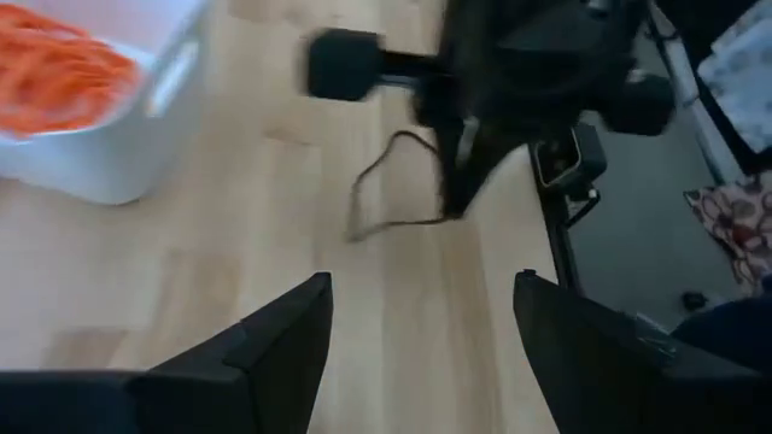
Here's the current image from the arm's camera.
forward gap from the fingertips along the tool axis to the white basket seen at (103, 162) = 9.6 centimeters.
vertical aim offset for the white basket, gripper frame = 1.7 centimeters up.
